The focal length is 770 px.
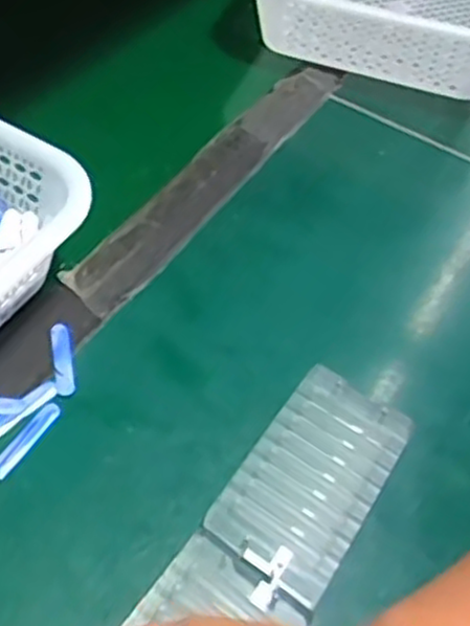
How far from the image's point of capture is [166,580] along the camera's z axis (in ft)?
1.30

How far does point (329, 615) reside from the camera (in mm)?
397

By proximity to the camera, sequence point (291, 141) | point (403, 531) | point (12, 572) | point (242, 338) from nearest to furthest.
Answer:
1. point (12, 572)
2. point (403, 531)
3. point (242, 338)
4. point (291, 141)

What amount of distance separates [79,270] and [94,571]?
19.7cm

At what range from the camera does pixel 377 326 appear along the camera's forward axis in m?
0.52

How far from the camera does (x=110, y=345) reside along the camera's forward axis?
0.48 metres

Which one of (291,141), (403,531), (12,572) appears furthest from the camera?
(291,141)

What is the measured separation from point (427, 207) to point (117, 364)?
284 mm

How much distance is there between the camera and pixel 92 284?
0.51m

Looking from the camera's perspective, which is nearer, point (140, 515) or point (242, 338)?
point (140, 515)

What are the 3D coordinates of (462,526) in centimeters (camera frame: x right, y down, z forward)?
(12.1, 11.2, 43.7)

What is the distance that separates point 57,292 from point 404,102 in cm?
38.4

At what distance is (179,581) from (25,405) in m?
0.13

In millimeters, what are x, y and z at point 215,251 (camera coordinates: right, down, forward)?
(-14, -44, 544)

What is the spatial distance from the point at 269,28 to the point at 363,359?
35.6 cm

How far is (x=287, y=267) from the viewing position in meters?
0.55

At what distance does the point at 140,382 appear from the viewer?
46.7 centimetres

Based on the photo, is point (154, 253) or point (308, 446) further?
point (154, 253)

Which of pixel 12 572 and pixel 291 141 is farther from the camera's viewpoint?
pixel 291 141

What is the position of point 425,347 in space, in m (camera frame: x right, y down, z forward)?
(0.124, 0.021, 0.515)

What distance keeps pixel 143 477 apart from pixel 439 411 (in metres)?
0.18

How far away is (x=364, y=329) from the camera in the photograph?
1.701 ft

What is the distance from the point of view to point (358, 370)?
491mm
